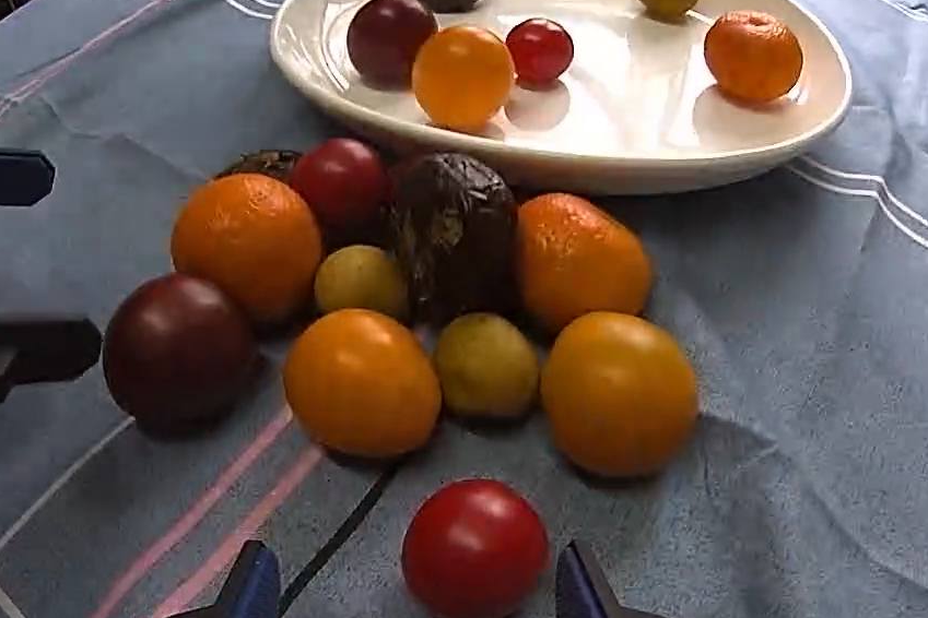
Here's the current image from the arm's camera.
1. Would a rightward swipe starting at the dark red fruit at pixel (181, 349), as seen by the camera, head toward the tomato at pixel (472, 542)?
yes
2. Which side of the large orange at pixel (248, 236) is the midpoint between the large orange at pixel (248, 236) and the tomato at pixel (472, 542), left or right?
right
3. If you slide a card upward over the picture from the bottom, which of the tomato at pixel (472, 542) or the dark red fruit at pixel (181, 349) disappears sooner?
the tomato
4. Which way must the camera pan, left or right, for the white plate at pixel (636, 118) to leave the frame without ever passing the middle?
left
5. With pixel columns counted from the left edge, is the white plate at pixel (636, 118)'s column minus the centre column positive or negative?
positive
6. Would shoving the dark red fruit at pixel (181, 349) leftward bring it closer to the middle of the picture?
no
